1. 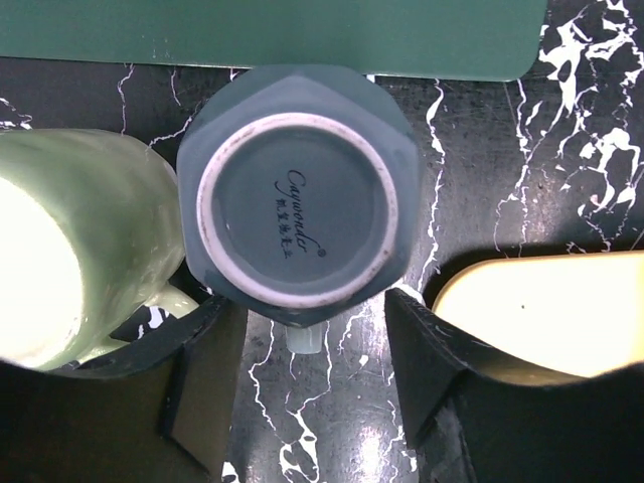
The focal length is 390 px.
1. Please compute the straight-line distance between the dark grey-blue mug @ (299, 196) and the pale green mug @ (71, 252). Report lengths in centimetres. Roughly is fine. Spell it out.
Eight centimetres
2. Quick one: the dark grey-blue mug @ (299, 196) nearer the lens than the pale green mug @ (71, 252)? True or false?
True
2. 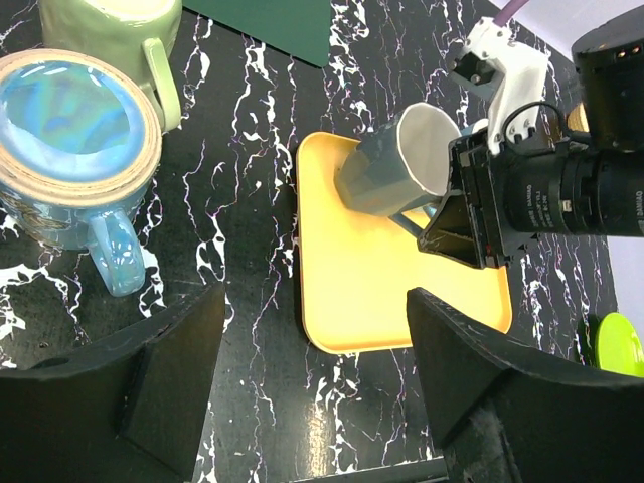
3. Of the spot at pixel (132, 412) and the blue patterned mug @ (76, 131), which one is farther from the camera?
The blue patterned mug @ (76, 131)
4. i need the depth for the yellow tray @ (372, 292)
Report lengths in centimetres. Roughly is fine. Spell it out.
Forty-one centimetres
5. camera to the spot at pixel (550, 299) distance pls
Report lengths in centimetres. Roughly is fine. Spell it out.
Fifty-nine centimetres
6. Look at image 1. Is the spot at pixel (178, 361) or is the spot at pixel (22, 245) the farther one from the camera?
The spot at pixel (22, 245)
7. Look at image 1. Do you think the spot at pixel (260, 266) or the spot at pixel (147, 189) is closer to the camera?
The spot at pixel (260, 266)
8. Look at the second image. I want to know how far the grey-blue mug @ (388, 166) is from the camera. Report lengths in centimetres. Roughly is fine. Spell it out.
Thirty-two centimetres
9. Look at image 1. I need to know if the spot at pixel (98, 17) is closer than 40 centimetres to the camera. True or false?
True
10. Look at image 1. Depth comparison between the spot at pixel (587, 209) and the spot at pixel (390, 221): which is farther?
The spot at pixel (587, 209)
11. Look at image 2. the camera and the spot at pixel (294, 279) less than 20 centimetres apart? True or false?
False
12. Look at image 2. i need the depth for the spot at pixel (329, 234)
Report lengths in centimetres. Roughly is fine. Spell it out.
Thirty-nine centimetres
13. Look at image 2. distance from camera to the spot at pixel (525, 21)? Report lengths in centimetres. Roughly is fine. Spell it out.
Seventy-two centimetres
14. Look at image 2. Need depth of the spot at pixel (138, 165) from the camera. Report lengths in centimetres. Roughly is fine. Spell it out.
Twenty centimetres
